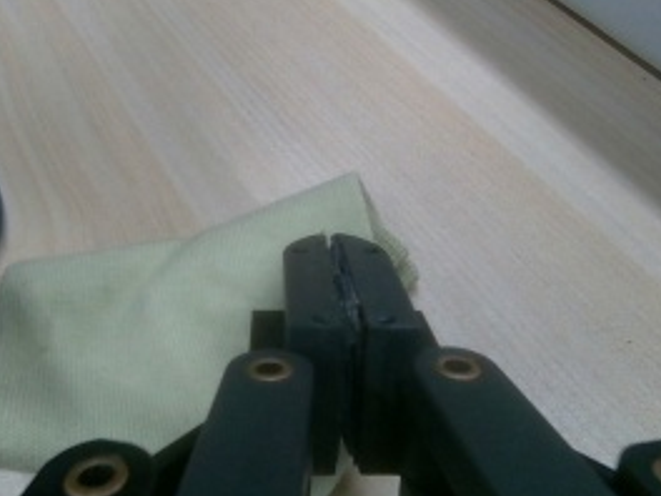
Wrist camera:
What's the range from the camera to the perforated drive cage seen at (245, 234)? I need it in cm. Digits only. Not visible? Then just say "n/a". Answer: n/a
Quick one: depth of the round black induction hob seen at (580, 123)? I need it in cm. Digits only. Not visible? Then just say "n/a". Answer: n/a
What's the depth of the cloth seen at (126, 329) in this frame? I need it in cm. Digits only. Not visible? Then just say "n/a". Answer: 11.6
